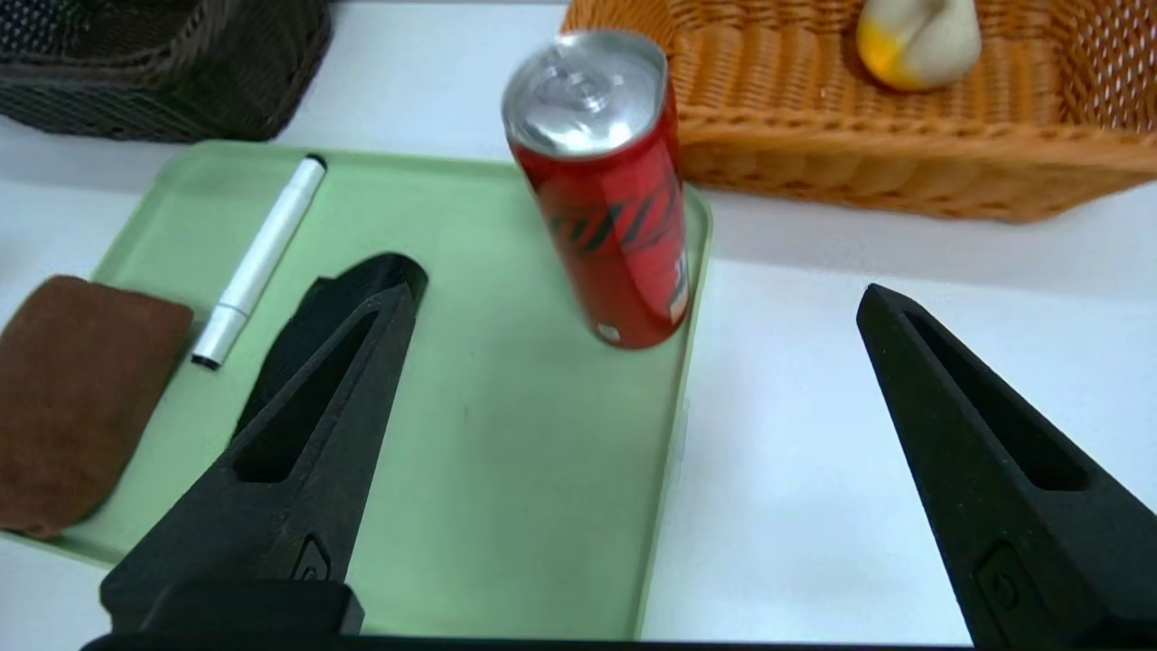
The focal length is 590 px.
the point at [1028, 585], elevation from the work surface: 7.9 inches.
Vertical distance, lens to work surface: 11.2 inches.
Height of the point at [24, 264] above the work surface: 0.0 inches.
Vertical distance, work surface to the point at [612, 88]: 6.0 inches.
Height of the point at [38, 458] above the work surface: 1.7 inches.
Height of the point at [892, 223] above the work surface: 0.0 inches.
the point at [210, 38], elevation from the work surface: 3.6 inches.
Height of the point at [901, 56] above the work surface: 1.6 inches.
